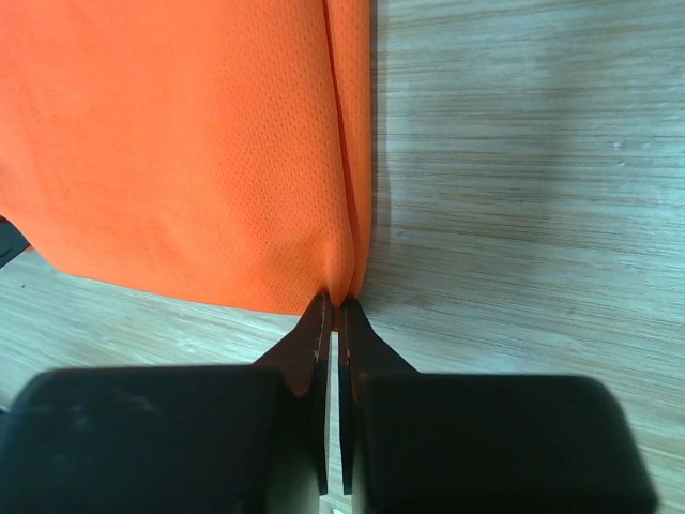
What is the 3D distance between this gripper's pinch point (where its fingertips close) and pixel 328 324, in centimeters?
3.4

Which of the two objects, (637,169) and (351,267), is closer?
(637,169)

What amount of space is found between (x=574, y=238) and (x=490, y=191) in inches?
0.95

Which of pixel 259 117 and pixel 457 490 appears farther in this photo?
pixel 259 117

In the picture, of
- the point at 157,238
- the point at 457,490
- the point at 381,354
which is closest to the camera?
the point at 457,490

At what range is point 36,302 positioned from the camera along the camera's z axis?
28.4 cm

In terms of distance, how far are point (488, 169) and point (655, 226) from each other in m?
0.04

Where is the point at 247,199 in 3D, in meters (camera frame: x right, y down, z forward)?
(-0.032, -0.019, 0.138)

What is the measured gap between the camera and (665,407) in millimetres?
116

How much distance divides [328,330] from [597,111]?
0.08 m

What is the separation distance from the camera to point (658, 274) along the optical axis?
0.332 ft

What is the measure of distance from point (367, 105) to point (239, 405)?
3.83 inches

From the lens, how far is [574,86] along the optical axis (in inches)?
3.62

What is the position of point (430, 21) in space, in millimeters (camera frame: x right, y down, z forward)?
(21, -56, 99)

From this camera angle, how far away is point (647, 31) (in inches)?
3.25

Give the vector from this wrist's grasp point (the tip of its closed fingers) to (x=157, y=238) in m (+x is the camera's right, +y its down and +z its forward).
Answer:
(-0.074, -0.026, 0.023)

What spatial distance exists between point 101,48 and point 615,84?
6.11 inches

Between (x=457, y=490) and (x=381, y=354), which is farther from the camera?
(x=381, y=354)

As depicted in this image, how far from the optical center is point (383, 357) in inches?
3.52

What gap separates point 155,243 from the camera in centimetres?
17.4

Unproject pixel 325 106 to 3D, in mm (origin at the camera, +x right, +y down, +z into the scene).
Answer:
(-5, -41, 115)

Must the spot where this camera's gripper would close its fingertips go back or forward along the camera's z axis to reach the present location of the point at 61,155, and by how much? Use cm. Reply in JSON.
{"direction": "forward", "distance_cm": 2.9}

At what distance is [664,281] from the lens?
0.10 metres

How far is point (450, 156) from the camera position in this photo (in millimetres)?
112

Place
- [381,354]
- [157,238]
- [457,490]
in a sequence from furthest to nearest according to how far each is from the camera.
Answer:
[157,238] > [381,354] > [457,490]

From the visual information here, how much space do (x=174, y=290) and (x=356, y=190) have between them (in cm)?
10.4

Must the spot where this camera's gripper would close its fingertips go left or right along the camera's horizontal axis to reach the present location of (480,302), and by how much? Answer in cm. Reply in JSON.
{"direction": "right", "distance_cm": 4.4}
